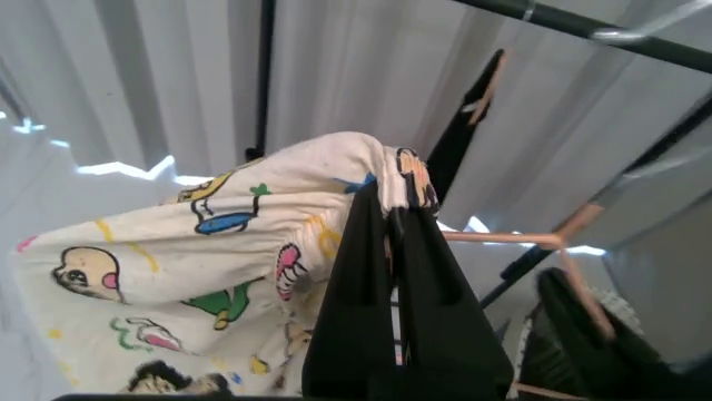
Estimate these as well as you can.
**Need depth of the spot at pixel (325, 94) from the camera. Report lengths in cm. Round it. Return JSON.**
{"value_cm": 116}

**Is the spot at pixel (583, 117) at a shallower depth than the spot at pixel (110, 140)? Return JSON.**
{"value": true}

**Is the spot at pixel (704, 236) more in the foreground than the spot at pixel (149, 38)? Return JSON.**
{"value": false}

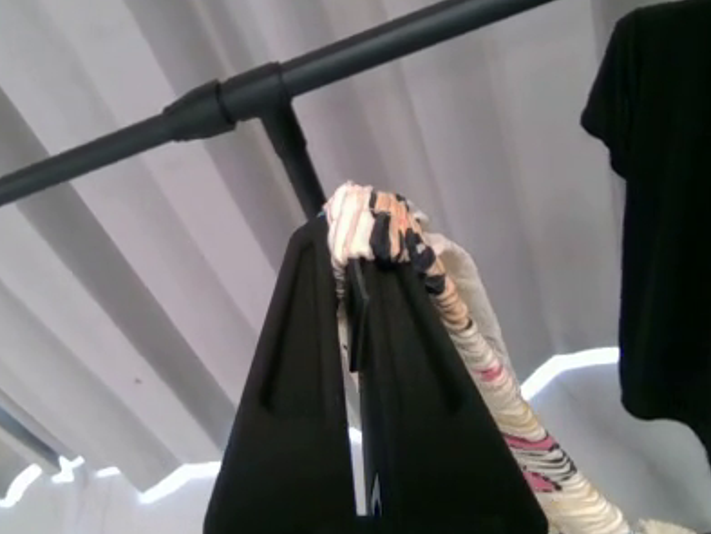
**Need depth of the spot at pixel (160, 292) from the camera. Report lengths in cm. Round it. Return JSON.**
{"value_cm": 110}

**Is the spot at pixel (518, 151) at a shallower depth than the spot at pixel (207, 377)? Return JSON.**
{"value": true}

**Is the spot at pixel (592, 371) more in the foreground than the spot at pixel (594, 198)? Return JSON.**
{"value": false}

